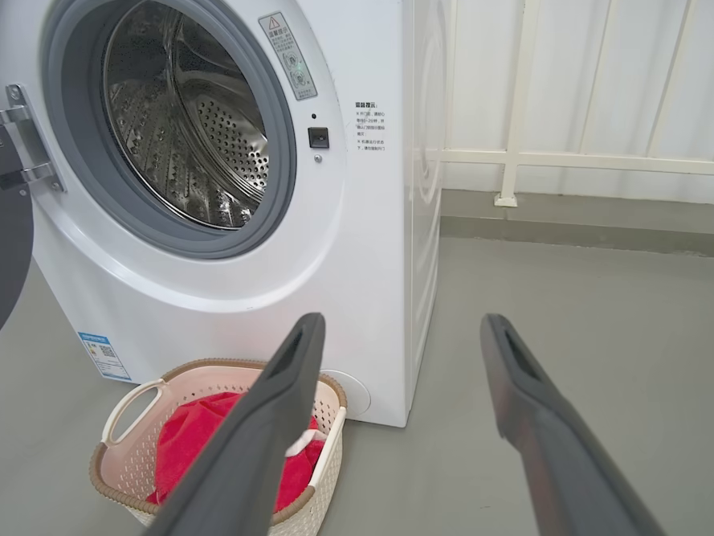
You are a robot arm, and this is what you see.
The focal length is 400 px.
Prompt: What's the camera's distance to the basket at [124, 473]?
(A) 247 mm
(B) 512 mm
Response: B

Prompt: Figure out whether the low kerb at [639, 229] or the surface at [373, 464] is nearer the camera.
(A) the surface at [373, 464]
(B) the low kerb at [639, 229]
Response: A

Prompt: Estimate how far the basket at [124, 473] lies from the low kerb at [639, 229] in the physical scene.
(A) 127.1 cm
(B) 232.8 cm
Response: A

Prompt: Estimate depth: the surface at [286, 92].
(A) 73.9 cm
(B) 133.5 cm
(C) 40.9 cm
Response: C

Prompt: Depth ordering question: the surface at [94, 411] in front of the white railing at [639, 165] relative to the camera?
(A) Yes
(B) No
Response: A

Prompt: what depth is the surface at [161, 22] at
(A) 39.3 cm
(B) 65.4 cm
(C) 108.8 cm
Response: B

